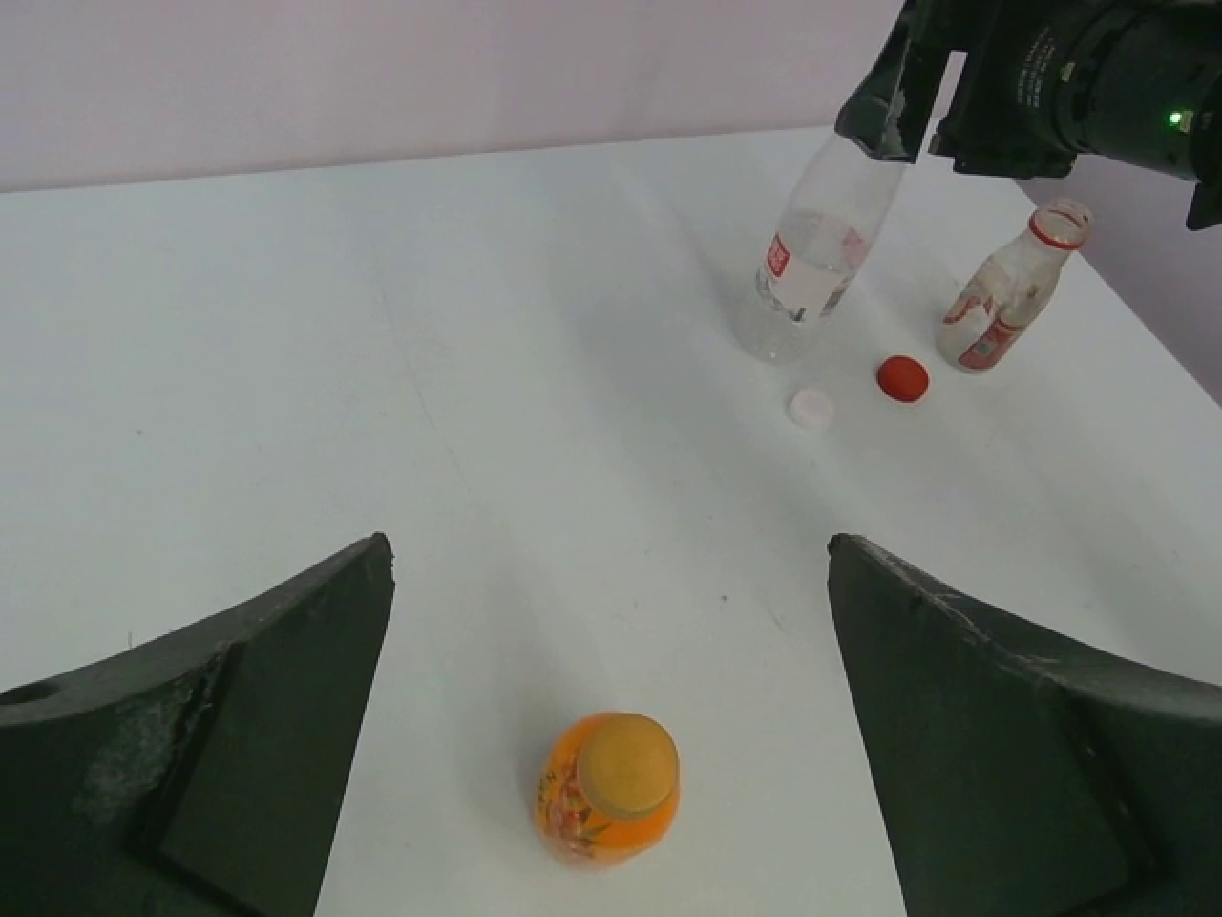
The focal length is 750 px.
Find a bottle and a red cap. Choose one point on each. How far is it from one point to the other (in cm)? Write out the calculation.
Bottle: at (1007, 295), depth ≈ 57.0 cm
Red cap: at (902, 377), depth ≈ 59.5 cm
Gap across the image ≈ 9.4 cm
Depth gap = 59.5 − 57.0 = 2.5 cm
Straight-line distance = √(gap across the image² + depth gap²) = √(9.4² + 2.5²) = 9.7 cm
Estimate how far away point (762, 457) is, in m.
0.54
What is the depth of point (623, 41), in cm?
64.5
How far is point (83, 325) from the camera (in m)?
0.50
